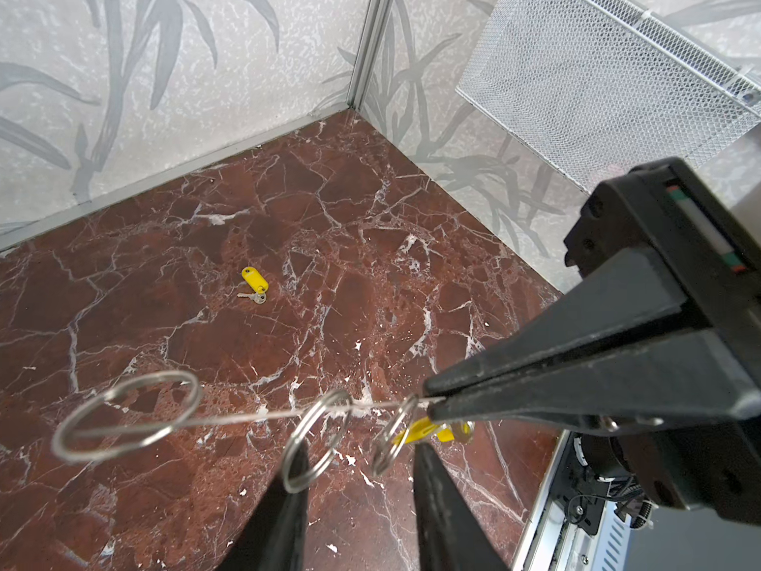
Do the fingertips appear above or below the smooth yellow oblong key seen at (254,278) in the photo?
below
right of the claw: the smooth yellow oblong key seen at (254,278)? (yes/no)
no
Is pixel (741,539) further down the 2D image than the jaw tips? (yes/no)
yes
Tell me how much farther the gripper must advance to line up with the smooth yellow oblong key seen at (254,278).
38.3 cm
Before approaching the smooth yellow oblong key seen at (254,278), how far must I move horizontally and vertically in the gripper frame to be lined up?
left 15.7 cm, down 14.1 cm
